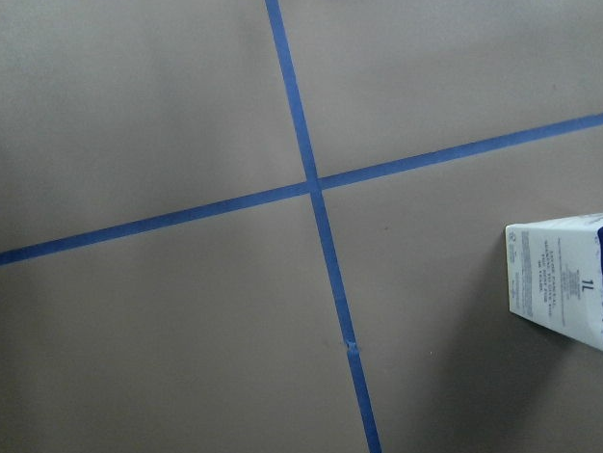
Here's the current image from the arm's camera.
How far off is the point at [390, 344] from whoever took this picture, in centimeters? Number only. 36.2
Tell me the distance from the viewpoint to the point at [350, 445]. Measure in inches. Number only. 14.3
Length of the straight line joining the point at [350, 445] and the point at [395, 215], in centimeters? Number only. 19.1
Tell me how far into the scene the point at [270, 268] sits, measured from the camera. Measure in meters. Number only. 0.359
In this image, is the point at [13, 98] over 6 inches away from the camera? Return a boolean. True
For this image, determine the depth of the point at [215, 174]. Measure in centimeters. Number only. 35.6
